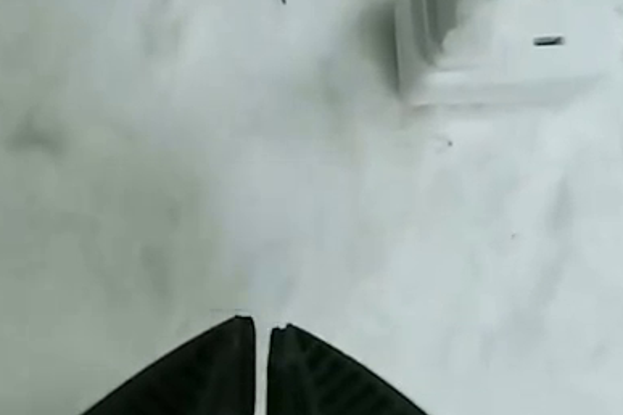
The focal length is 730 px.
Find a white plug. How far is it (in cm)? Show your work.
Pixel: (496, 29)
Opposite edges: (396, 17), (616, 12)
Size in pixels = √((616 − 396)² + (17 − 12)²) = 220 px
Actual size ≈ 5.3 cm
Distance = focal length × actual size ÷ size in pixels = 730 × 5.3 ÷ 220 = 17.6 cm
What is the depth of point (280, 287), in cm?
17.7
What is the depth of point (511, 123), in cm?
18.2
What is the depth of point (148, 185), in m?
0.181
